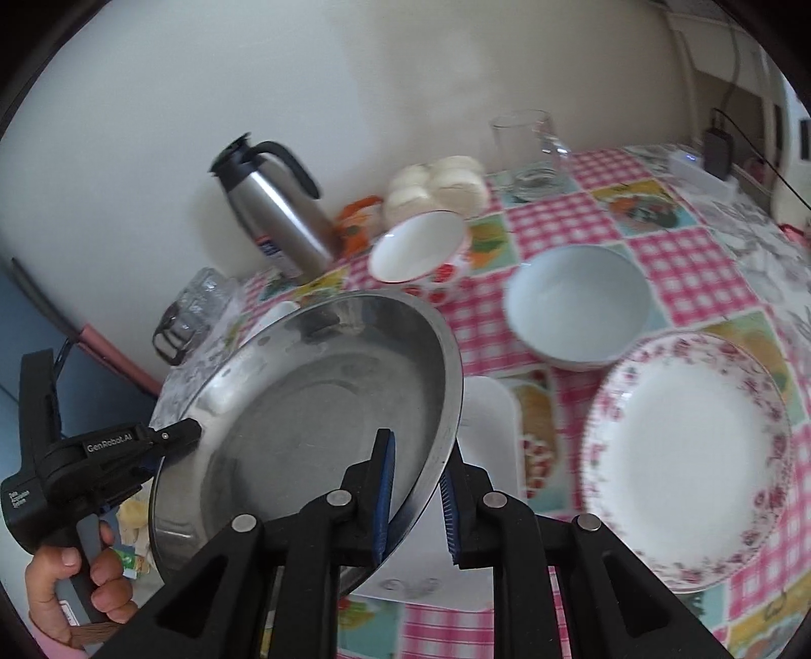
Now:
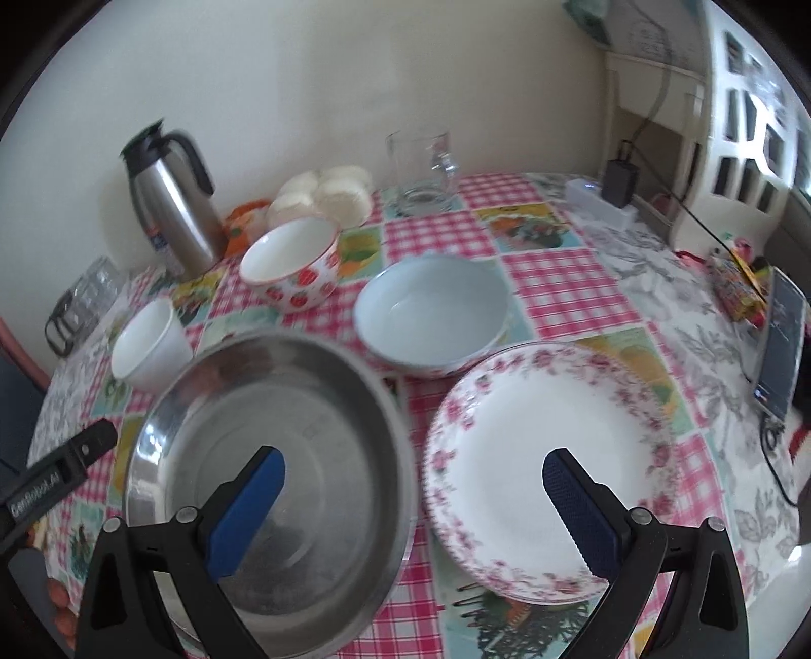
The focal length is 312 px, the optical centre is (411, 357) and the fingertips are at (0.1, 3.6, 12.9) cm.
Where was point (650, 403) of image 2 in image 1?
[772, 393]
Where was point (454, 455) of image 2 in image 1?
[606, 447]
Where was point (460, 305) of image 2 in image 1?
[602, 295]
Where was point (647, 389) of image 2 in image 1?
[770, 378]
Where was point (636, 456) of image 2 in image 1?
[758, 447]
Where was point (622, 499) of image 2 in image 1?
[744, 491]
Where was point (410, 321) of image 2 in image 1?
[558, 314]
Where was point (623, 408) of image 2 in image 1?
[749, 398]
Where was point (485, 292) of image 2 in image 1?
[625, 282]
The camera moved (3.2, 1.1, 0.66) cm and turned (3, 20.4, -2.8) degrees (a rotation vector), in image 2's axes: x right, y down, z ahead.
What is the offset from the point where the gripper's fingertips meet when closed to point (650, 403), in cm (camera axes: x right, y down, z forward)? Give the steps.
Same point in image 1: (772, 393)
Lens distortion: too large to triangulate
Estimated depth ≈ 18.2 cm
Right of the camera ≈ 18.0 cm
Down from the camera ≈ 3.5 cm
From the fingertips = (right, down, depth) - fingertips = (18.0, 3.5, 18.2) - (0.1, 3.6, 12.9) = (17.9, -0.1, 5.3) cm
Between the fingers? no
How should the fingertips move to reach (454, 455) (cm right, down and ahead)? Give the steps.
Same point in image 1: (606, 447)
Lens distortion: too large to triangulate
Estimated depth ≈ 20.2 cm
Right of the camera ≈ 2.9 cm
Down from the camera ≈ 6.6 cm
From the fingertips = (right, down, depth) - fingertips = (2.9, 6.6, 20.2) - (0.1, 3.6, 12.9) = (2.8, 3.0, 7.3) cm
Between the fingers? no
